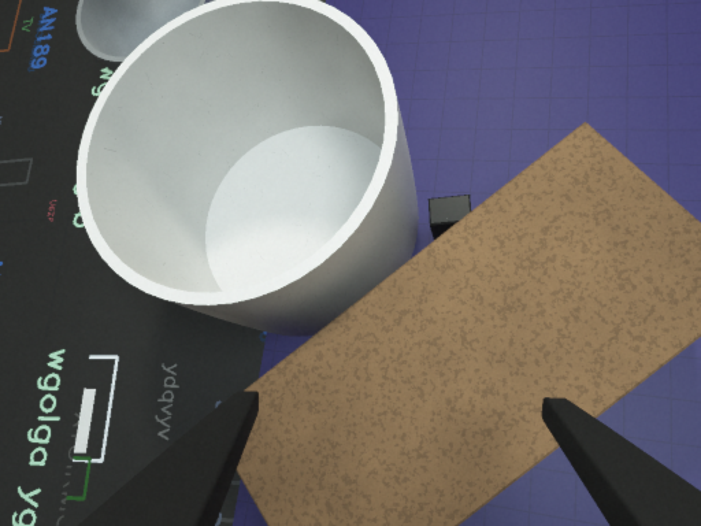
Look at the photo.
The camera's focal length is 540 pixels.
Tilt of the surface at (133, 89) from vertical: 1°
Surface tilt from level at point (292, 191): 0°
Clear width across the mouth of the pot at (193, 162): 131 millimeters
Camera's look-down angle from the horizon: 69°
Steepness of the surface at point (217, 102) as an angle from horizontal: 88°
